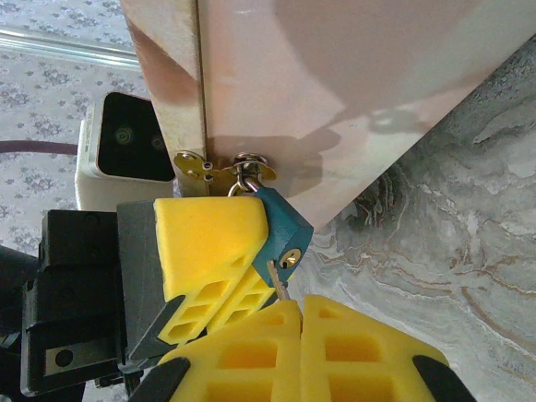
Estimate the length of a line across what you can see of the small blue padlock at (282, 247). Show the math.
Physical size ≈ 3.0 cm
Endpoints: (277, 191), (286, 280)
Size in pixels = √((286 − 277)² + (280 − 191)²) = 89 px
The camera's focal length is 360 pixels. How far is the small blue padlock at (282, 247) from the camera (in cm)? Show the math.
Depth = focal length × physical size ÷ size in pixels = 360 × 3.0 ÷ 89 = 12.1 cm
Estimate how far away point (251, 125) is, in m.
0.111
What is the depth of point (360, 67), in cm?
8.8
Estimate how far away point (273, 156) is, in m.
0.130
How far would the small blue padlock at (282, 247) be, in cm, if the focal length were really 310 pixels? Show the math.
Depth = focal length × physical size ÷ size in pixels = 310 × 3.0 ÷ 89 = 10.4 cm
